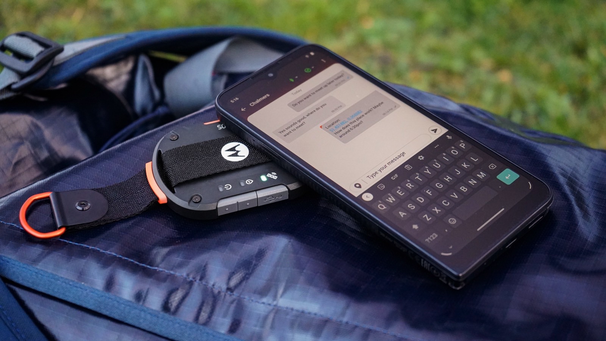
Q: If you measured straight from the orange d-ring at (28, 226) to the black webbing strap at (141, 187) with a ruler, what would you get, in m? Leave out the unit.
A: 0.062
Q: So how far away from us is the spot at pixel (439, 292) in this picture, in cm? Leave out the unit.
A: 42.0
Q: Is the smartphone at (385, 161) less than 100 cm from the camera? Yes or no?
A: Yes
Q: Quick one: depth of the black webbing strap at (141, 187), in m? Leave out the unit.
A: 0.454
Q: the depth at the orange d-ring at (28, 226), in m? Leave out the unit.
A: 0.433
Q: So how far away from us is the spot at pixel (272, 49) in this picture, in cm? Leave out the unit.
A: 60.0
